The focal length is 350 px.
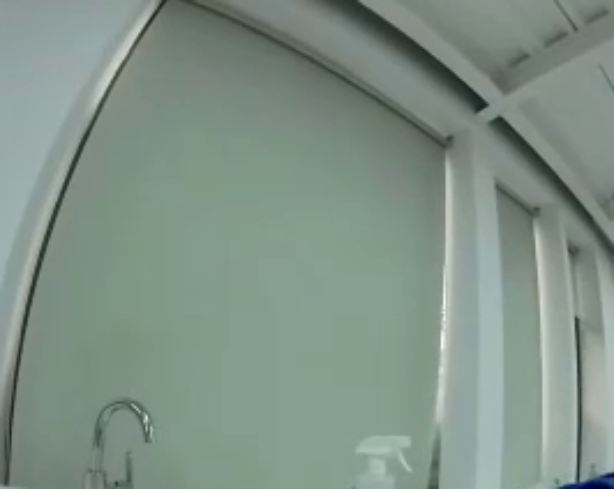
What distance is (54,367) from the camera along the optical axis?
2.473 feet

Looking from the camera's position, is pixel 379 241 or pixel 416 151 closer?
pixel 379 241

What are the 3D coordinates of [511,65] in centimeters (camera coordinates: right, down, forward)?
(110.6, -109.4, 178.3)

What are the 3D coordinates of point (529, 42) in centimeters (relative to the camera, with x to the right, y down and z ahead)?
(113.1, -117.4, 162.8)

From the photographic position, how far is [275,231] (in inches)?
47.76

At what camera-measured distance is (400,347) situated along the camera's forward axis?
132.9 cm

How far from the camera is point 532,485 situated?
1494mm

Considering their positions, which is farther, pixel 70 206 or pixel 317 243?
pixel 317 243

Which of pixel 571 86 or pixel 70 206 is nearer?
pixel 70 206

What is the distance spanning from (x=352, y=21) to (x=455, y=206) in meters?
1.03

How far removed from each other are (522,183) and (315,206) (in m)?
1.72

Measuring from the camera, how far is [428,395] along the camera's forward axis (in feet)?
4.35

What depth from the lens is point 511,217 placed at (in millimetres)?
2198

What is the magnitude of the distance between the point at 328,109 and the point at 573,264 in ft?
8.95

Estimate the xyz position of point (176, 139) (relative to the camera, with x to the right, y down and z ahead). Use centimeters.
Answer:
(-41.9, -34.7, 114.6)

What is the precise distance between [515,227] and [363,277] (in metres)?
1.51

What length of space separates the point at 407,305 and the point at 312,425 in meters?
0.67

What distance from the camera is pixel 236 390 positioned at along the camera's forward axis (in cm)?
95.8

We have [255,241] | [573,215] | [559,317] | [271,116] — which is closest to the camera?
[255,241]

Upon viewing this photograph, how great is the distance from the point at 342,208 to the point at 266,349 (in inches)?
25.25

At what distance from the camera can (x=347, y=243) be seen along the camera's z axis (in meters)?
1.36

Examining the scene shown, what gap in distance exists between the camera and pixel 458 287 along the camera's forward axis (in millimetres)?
1561

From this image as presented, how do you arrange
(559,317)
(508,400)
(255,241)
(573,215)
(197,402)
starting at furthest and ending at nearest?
(573,215) → (559,317) → (508,400) → (255,241) → (197,402)
